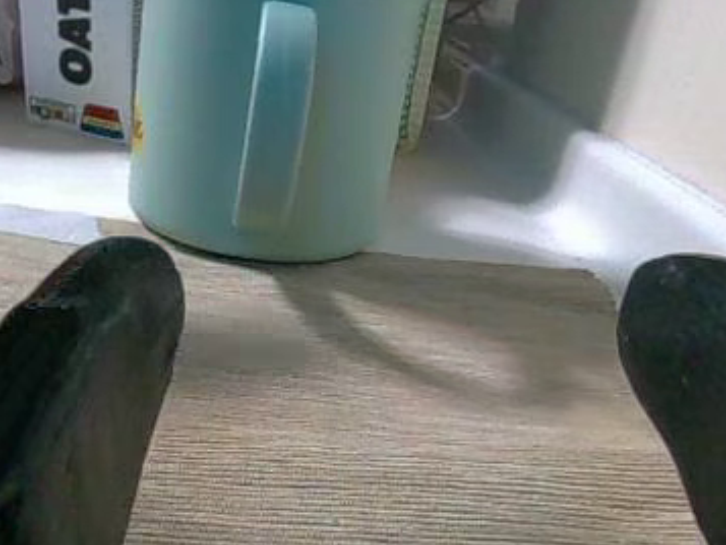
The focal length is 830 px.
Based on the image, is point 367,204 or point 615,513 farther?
point 367,204

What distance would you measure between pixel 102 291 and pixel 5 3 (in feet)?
0.866

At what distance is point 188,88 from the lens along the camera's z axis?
0.661ft

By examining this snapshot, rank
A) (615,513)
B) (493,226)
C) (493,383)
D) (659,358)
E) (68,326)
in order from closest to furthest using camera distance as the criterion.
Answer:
(68,326)
(659,358)
(615,513)
(493,383)
(493,226)

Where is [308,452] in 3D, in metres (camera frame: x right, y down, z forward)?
(-0.010, 0.031, 0.143)

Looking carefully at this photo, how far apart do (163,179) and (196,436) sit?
9.3 cm

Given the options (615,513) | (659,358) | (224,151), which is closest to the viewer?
(659,358)

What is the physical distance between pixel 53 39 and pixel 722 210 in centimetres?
22.9

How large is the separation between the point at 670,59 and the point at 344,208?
125mm

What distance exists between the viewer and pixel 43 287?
8.2 centimetres

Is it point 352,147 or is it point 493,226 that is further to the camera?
point 493,226

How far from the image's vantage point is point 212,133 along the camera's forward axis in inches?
7.96

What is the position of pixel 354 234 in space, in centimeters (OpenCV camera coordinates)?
(-0.2, -1.0, 22.8)

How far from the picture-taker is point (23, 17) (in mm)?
287

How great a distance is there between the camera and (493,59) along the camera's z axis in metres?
0.430

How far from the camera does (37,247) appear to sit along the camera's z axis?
0.199 meters

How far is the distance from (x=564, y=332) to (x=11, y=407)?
0.164m

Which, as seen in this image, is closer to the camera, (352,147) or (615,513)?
(615,513)

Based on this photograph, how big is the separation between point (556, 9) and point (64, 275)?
318mm

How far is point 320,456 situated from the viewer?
0.142 meters

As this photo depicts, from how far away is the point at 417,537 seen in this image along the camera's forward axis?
128 millimetres

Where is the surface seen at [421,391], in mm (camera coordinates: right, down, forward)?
(12, 24, 170)

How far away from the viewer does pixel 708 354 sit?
83 mm
